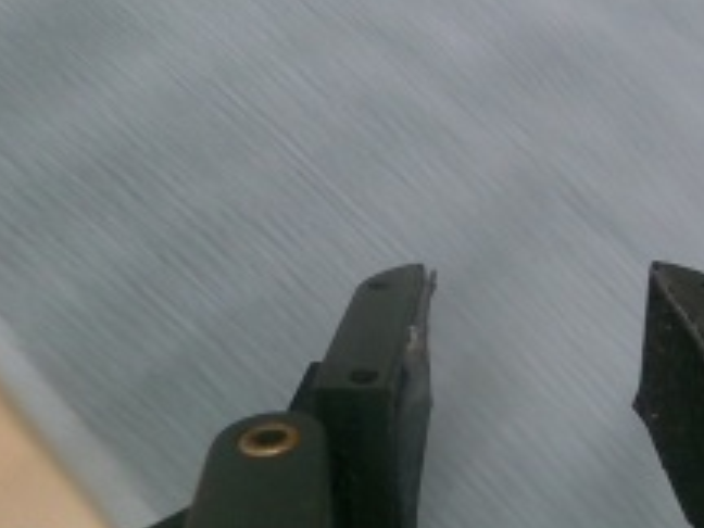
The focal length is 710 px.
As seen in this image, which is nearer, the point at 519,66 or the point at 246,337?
the point at 246,337

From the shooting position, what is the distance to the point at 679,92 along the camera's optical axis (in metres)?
0.218

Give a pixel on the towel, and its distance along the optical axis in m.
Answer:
[591,99], 0.210 m

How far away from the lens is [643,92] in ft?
0.706

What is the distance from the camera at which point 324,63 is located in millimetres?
202

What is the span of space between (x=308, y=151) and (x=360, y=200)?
1.9cm

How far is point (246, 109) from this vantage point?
189 millimetres

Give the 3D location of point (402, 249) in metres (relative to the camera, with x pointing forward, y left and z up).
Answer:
(0.172, -0.013, 0.003)

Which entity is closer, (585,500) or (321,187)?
(585,500)

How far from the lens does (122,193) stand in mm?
170

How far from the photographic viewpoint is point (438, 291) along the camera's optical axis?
0.166m

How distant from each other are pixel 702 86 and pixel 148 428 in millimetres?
196

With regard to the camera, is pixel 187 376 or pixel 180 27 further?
pixel 180 27

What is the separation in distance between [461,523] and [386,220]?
0.074m

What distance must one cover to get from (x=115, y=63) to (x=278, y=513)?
15.7cm

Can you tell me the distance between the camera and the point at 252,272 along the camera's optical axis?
0.164 metres

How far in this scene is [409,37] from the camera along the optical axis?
0.214m

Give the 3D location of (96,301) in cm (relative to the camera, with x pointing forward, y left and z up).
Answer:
(15.6, 5.2, -0.8)
